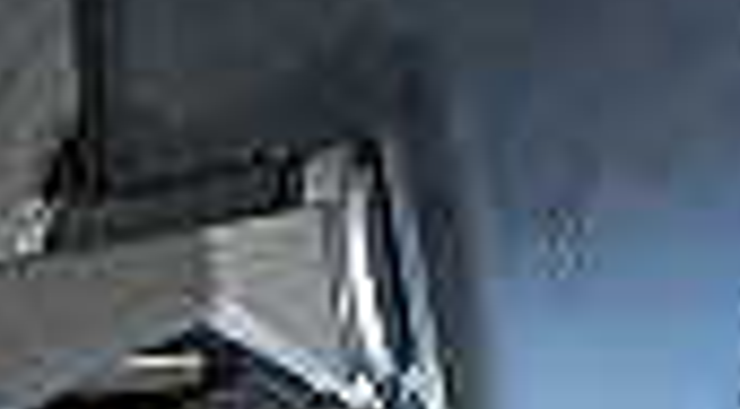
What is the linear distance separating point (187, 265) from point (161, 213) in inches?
5.23

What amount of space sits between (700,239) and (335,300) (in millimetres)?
177

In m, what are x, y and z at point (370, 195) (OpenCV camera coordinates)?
(-0.001, -0.004, 0.345)

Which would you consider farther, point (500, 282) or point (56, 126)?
point (56, 126)

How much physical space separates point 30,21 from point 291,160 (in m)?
0.238

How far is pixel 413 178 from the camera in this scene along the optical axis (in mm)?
403

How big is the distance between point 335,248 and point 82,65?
0.805 feet

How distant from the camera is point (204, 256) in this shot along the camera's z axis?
235mm

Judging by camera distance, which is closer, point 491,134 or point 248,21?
point 491,134

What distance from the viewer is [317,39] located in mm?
449

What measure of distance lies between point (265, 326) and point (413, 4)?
0.219 m

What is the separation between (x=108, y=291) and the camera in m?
0.183

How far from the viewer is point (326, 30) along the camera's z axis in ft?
1.473

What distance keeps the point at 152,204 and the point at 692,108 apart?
0.844ft

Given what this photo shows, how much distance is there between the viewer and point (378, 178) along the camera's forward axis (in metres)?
0.368

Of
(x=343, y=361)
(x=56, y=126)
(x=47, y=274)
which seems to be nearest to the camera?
(x=47, y=274)

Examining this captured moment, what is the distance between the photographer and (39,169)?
0.454m

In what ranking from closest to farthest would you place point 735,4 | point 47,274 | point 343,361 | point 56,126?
1. point 47,274
2. point 343,361
3. point 735,4
4. point 56,126

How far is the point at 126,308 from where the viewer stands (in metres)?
0.189

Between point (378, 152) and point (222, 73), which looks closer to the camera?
point (378, 152)

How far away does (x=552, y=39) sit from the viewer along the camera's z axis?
39.3cm

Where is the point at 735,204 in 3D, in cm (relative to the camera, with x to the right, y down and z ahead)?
(16.4, 0.0, 37.0)

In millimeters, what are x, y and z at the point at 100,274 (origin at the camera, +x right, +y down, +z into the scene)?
(-67, 17, 181)
